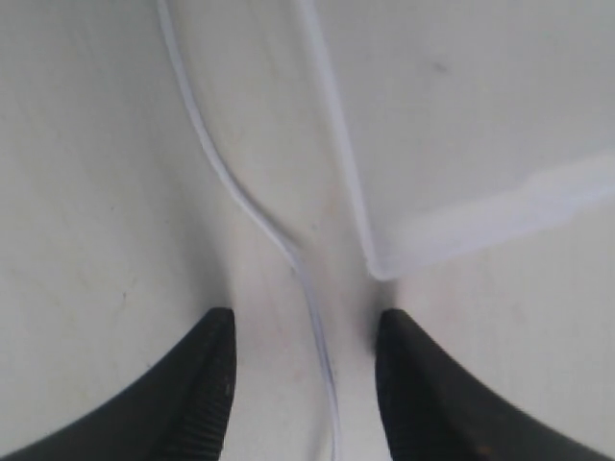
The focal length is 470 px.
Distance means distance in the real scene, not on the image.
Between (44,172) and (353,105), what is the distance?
76 millimetres

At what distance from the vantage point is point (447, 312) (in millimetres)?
124

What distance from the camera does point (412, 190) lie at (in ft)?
0.384

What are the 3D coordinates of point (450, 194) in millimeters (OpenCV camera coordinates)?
(36, -4, 117)

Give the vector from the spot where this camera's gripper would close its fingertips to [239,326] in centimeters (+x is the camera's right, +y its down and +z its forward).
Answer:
(-1.7, -0.2, 0.5)

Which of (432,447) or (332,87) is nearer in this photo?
(432,447)

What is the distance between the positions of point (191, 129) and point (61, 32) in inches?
1.42

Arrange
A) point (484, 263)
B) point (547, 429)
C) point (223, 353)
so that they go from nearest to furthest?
point (547, 429) → point (223, 353) → point (484, 263)

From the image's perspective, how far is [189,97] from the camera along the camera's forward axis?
11.3 centimetres

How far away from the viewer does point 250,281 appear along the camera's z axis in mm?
122

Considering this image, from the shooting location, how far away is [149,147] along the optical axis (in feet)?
0.377

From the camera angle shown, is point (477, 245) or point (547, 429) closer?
point (547, 429)

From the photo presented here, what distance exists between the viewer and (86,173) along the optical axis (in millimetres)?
116

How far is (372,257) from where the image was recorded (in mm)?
121

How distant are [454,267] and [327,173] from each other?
41 mm

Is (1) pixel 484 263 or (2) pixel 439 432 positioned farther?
(1) pixel 484 263

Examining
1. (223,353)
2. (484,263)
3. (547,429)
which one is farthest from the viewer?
(484,263)

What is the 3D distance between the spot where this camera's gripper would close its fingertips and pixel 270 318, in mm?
10

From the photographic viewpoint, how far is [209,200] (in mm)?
118

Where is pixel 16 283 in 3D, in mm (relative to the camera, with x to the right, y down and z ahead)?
(-74, 18, 122)

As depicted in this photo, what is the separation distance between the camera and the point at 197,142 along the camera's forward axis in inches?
4.52

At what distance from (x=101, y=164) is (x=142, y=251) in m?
0.023

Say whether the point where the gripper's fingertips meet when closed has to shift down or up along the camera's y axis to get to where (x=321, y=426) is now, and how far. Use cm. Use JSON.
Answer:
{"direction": "down", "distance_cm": 2.7}

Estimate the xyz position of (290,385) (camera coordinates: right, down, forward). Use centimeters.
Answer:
(-0.4, 4.7, 12.8)

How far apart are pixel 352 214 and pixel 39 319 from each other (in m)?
0.085

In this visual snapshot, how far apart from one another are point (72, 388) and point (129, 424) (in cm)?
7.2

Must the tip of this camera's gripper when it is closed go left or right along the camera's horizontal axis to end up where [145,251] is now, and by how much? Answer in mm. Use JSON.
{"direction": "left", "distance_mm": 40}
